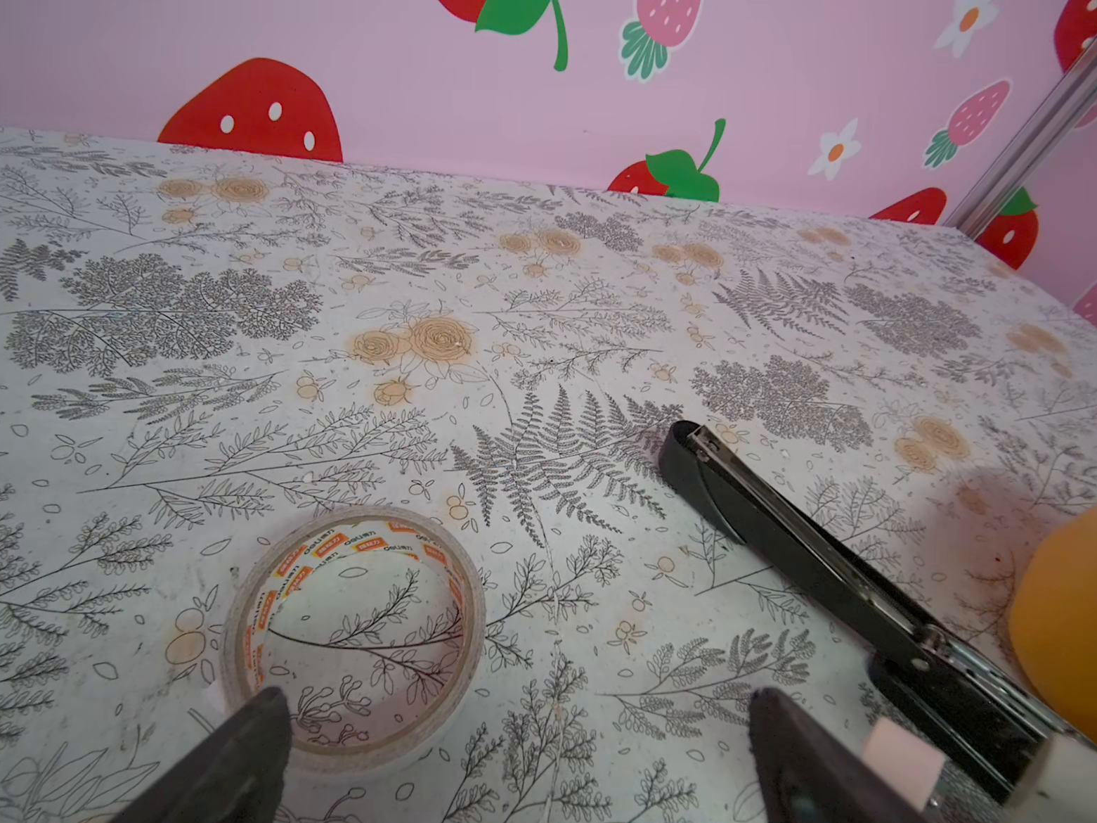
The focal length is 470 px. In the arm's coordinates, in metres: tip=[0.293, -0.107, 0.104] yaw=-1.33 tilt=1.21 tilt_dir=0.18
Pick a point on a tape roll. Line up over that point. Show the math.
Tape roll: pixel (358, 613)
Where the gripper would land: (474, 797)
Offset right in the picture ≈ -0.053 m
Offset up in the picture ≈ 0.058 m
Picture right, in the arm's axes = (cos(yaw), sin(yaw)) = (cos(-1.33), sin(-1.33)) = (0.238, -0.971)
Picture up, in the arm's axes = (-sin(yaw), cos(yaw)) = (0.971, 0.238)
Move = offset right × picture right + offset up × picture up = -0.053 × (0.238, -0.971) + 0.058 × (0.971, 0.238) = (0.044, 0.065) m
Goal = tip + move = (0.293, -0.107) + (0.044, 0.065) = (0.337, -0.042) m
Distance to move = √(0.044² + 0.065²) = 0.078 m
Lined up before the move (within 0.02 m)? 0.078 ≥ 0.02, so no
